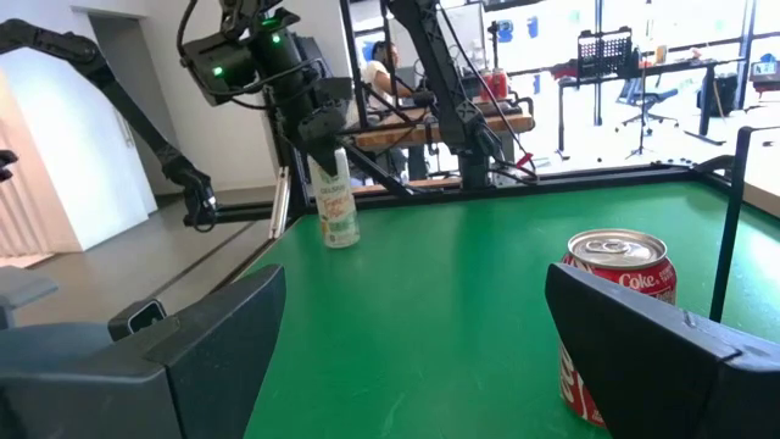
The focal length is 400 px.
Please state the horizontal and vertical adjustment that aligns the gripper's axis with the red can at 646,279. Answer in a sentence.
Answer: In the gripper frame, pointing the fingers straight at the red can at 646,279 calls for a shift of 12.4 centimeters right and 4.6 centimeters down.
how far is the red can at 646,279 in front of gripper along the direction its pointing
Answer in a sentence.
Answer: Along the tool axis, the red can at 646,279 sits beyond the tool tip by 8.6 centimeters.
